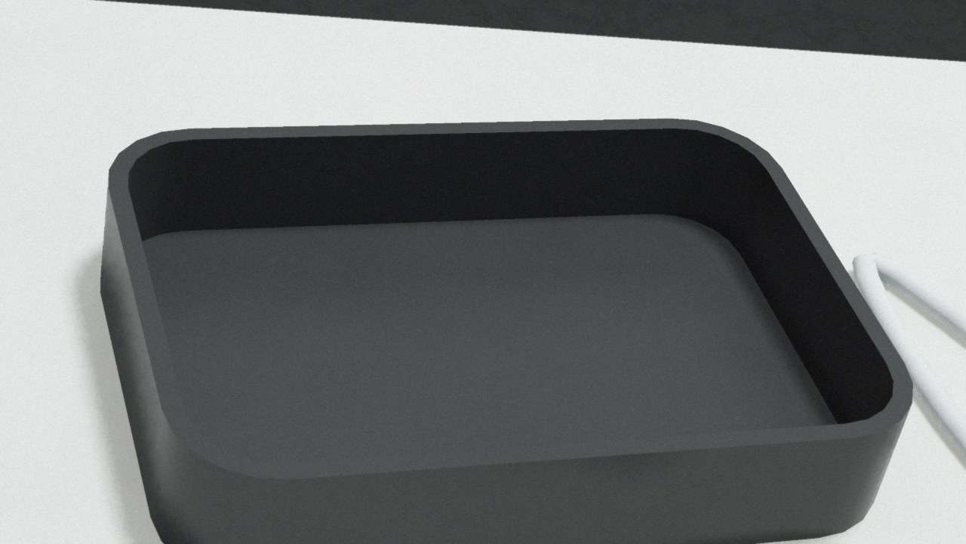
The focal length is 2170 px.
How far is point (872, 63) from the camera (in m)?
0.58
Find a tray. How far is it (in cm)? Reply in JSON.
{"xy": [489, 338], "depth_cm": 46.1}
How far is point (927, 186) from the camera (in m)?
0.54
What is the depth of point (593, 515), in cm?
41.1
